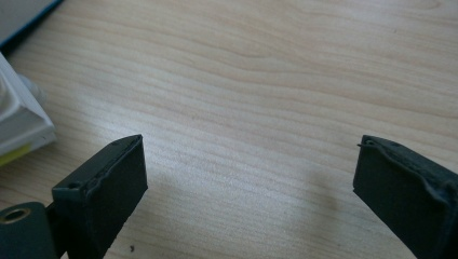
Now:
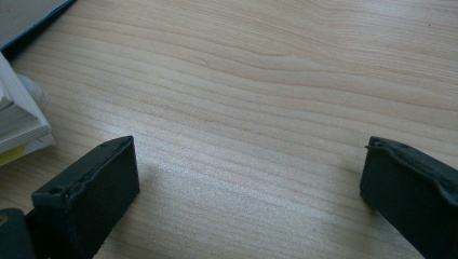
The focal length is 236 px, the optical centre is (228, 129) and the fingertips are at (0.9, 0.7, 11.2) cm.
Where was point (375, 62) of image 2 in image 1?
[345, 64]
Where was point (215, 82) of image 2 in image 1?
[201, 82]
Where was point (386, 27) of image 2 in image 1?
[357, 32]
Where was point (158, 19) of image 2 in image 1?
[147, 20]
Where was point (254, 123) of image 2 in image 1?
[236, 120]
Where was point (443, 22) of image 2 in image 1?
[408, 28]
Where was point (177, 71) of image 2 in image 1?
[166, 71]
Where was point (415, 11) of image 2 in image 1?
[384, 17]
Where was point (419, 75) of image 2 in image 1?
[383, 77]
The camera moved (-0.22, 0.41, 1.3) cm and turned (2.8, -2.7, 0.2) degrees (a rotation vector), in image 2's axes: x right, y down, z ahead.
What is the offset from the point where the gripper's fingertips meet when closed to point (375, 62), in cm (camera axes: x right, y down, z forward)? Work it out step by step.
Same point in image 1: (345, 64)
Lens distortion: small
Corrected for the turn = (345, 64) rotated by (-2.8, 2.7, -0.2) degrees = (357, 74)
Parallax in x = 357 - 375 = -18 px
Pixels from centre = 357 - 228 = 129 px
Depth = (focal length * move right - pixels from centre * move ahead) / parallax = (236 * (-0.22) - 129 * 1.3) / (-18) = (-51.92 - 167.7) / (-18) = -219.62 / (-18) = 12.2 cm
Right of the camera = (x - centre x) * depth / focal length = (375 - 228) * 12.2 / 236 = 7.6 cm
Down from the camera = (y - centre y) * depth / focal length = (62 - 129) * 12.2 / 236 = -3.5 cm
From the fingertips = (right, down, depth) - fingertips = (7.6, -3.5, 12.2) - (0.9, 0.7, 11.2) = (6.7, -4.2, 1.0) cm
Is that point where the fingertips would close? no
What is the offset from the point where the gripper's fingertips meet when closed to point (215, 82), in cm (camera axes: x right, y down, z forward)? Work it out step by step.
Same point in image 1: (201, 82)
Lens distortion: small
Corrected for the turn = (201, 82) rotated by (-2.8, 2.7, -0.2) degrees = (212, 94)
Parallax in y = 94 - 82 = 12 px
Pixels from centre = 94 - 129 = -35 px
Depth = (focal length * move down - pixels from centre * move ahead) / parallax = (236 * 0.41 - (-35) * 1.3) / 12 = (96.76 - (-45.5)) / 12 = 142.26 / 12 = 11.9 cm
Right of the camera = (x - centre x) * depth / focal length = (215 - 228) * 11.9 / 236 = -0.7 cm
Down from the camera = (y - centre y) * depth / focal length = (82 - 129) * 11.9 / 236 = -2.4 cm
From the fingertips = (right, down, depth) - fingertips = (-0.7, -2.4, 11.9) - (0.9, 0.7, 11.2) = (-1.6, -3.1, 0.7) cm
Is that point where the fingertips would close? no
